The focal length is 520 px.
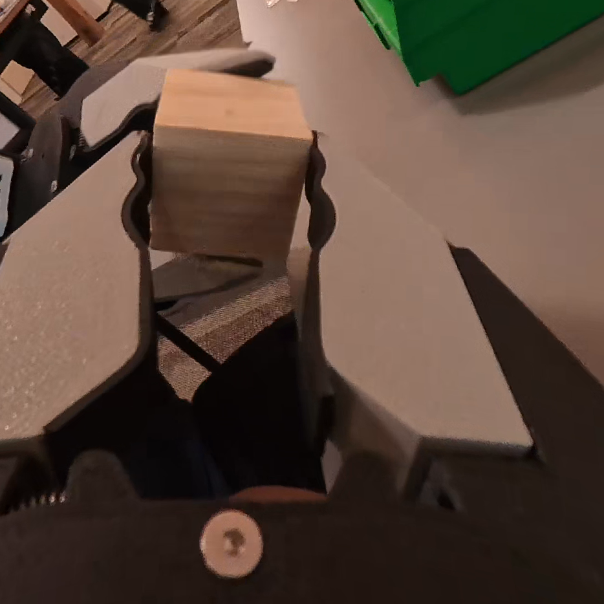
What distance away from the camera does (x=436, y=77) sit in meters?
0.342

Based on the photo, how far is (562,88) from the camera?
284 millimetres

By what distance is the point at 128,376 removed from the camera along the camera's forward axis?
71mm

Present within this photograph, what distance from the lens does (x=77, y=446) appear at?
0.222 feet

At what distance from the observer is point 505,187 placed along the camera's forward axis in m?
0.271

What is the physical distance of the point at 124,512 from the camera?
0.056m

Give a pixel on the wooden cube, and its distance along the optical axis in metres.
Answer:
(224, 170), 0.121 metres

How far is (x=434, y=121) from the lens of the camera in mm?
322

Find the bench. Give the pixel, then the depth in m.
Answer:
(584, 237), 0.239 m

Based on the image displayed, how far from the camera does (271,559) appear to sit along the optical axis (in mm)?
56

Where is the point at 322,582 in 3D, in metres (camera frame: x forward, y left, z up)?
(0.055, -0.001, -0.024)
